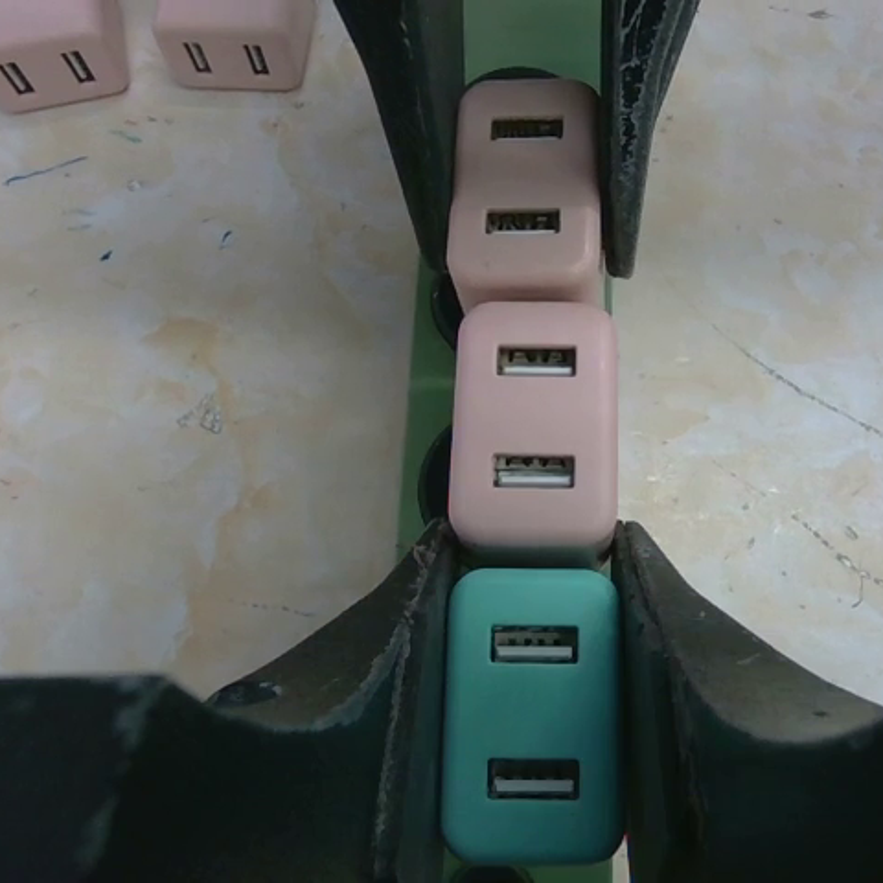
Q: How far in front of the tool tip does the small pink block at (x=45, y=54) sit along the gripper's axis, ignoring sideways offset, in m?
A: 0.155m
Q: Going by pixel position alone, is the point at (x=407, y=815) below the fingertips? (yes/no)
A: yes
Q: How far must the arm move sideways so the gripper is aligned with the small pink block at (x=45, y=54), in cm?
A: 14.6cm to the left
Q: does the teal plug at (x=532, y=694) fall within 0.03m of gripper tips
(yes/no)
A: no
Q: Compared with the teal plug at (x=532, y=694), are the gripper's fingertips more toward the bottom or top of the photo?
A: top
